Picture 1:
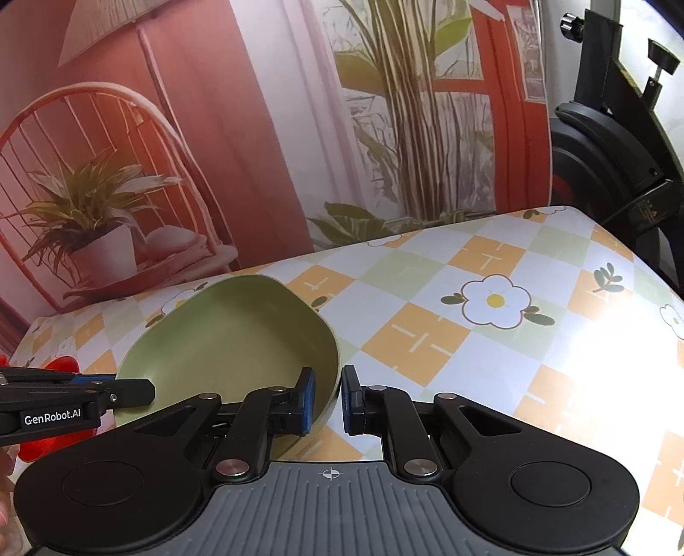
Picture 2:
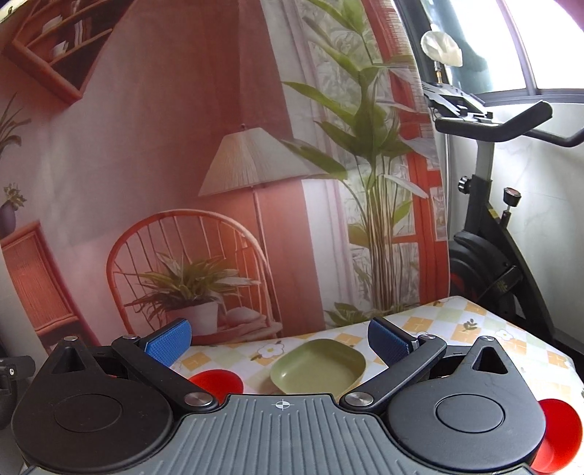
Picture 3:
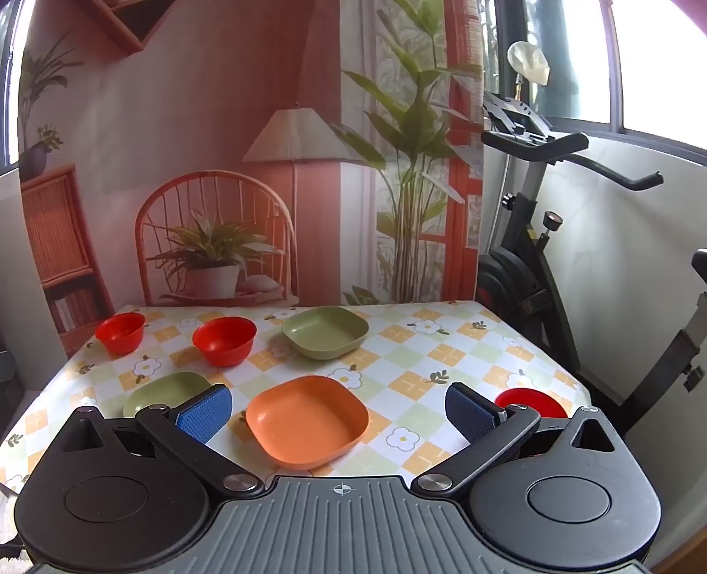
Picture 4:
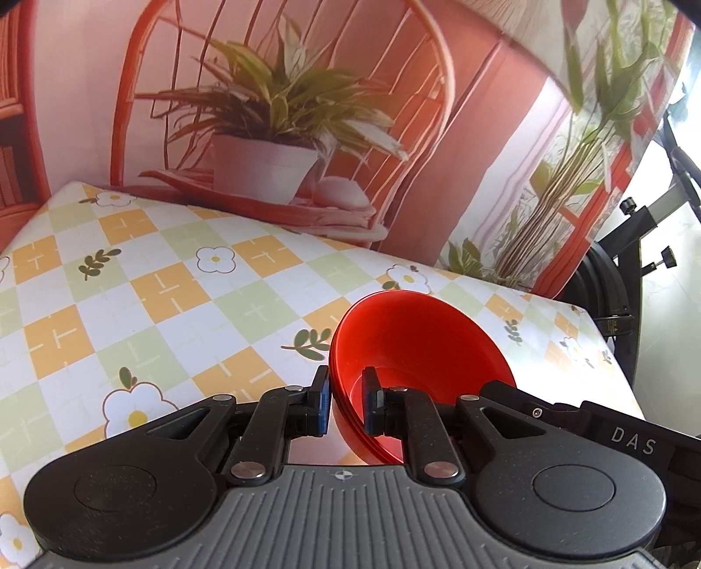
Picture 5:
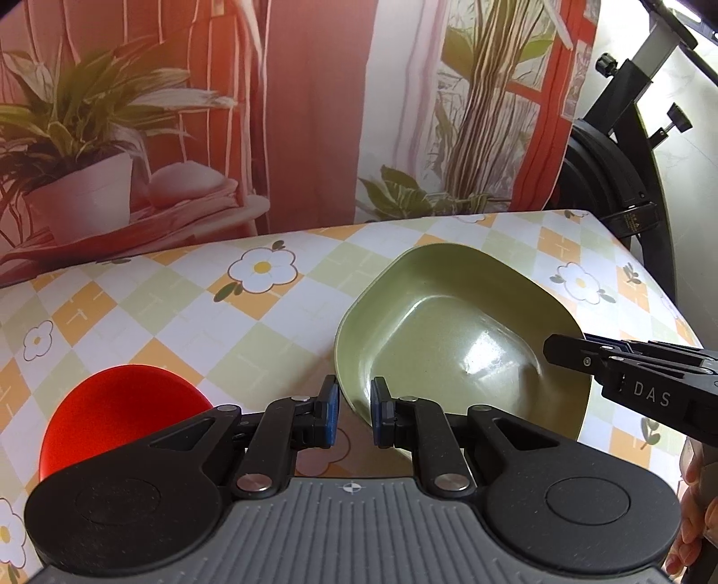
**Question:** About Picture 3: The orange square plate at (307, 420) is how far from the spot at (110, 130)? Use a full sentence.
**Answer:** A straight line from the spot at (110, 130) to the orange square plate at (307, 420) would be 75.9 cm long.

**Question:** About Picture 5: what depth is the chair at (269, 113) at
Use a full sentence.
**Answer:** From where the picture was taken, the chair at (269, 113) is about 30.4 cm away.

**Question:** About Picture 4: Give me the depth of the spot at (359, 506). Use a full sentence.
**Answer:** The camera's distance to the spot at (359, 506) comes out to 4.9 cm.

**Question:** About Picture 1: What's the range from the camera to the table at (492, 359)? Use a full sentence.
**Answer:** The camera sees the table at (492, 359) at a depth of 18.6 cm.

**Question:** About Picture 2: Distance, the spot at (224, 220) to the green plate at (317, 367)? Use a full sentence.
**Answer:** The vector from the spot at (224, 220) to the green plate at (317, 367) has a length of 36.5 cm.

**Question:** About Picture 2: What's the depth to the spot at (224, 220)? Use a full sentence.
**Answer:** Seen from the camera, the spot at (224, 220) lies at a depth of 59.4 cm.

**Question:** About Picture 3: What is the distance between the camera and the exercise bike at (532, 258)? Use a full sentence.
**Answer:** Seen from the camera, the exercise bike at (532, 258) lies at a depth of 78.8 cm.

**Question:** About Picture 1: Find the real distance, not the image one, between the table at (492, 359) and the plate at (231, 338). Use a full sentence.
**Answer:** The distance from the table at (492, 359) to the plate at (231, 338) is 17.1 cm.

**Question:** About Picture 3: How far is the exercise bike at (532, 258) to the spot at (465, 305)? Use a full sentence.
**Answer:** Measured in 3D, the distance from the exercise bike at (532, 258) to the spot at (465, 305) is 26.7 cm.

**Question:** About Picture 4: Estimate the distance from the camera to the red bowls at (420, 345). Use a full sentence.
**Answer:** The red bowls at (420, 345) lie at roughly 20.7 cm from the camera.

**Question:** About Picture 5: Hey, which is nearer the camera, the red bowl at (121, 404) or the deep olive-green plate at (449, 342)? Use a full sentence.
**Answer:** Of the red bowl at (121, 404) and the deep olive-green plate at (449, 342), nearest the camera position is the red bowl.

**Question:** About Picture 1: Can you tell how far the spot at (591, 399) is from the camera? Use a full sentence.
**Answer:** From the lens, the spot at (591, 399) is about 14.0 cm away.

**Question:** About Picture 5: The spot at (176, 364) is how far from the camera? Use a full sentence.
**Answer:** From the lens, the spot at (176, 364) is about 20.4 cm away.

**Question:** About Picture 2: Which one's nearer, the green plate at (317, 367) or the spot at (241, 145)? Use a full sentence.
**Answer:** The green plate at (317, 367) and the spot at (241, 145) differ in depth, and the closer of them is the green plate at (317, 367).

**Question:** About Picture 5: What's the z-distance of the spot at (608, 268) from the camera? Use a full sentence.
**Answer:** From the lens, the spot at (608, 268) is about 31.1 cm away.

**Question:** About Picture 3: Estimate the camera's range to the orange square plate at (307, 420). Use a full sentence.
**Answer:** Seen from the camera, the orange square plate at (307, 420) lies at a depth of 43.9 cm.

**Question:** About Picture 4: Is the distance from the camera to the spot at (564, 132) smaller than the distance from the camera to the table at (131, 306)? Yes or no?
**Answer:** No.

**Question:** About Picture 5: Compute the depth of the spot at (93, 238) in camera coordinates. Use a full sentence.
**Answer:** Measured from the camera, the spot at (93, 238) is 30.0 cm away.

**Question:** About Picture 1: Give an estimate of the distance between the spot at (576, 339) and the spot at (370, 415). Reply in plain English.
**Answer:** Straight-line distance, the spot at (576, 339) to the spot at (370, 415): 17.9 cm.

